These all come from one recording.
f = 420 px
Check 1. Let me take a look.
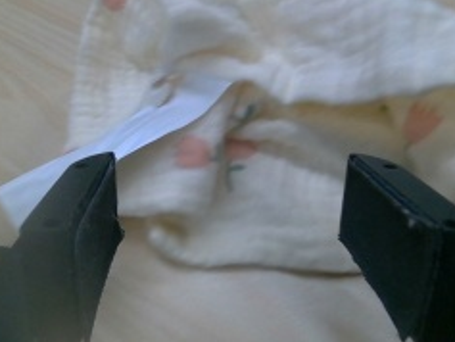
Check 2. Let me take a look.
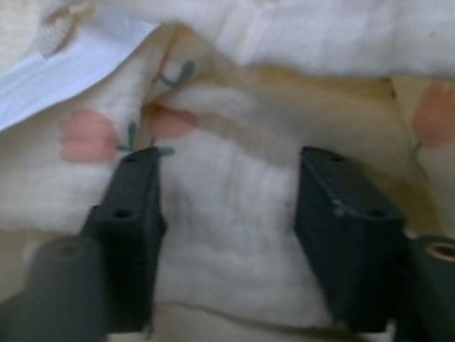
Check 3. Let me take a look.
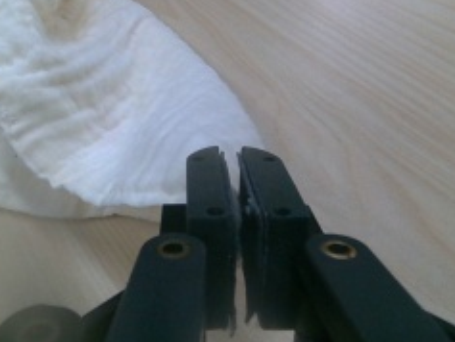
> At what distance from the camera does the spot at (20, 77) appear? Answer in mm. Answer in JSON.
{"estimate_mm": 143}
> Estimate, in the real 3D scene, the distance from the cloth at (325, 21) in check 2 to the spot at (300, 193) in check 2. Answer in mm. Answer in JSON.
{"estimate_mm": 36}
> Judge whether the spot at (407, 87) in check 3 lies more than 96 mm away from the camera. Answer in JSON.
{"estimate": true}
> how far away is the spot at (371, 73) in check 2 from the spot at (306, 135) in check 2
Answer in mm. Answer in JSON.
{"estimate_mm": 25}
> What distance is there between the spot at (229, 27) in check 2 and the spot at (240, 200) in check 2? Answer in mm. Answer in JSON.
{"estimate_mm": 44}
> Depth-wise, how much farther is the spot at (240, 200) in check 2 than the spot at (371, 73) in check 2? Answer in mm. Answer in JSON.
{"estimate_mm": 35}
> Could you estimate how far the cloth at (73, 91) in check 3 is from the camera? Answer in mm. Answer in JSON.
{"estimate_mm": 159}
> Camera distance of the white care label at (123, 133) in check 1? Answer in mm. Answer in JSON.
{"estimate_mm": 160}
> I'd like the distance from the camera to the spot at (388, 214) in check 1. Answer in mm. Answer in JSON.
{"estimate_mm": 85}
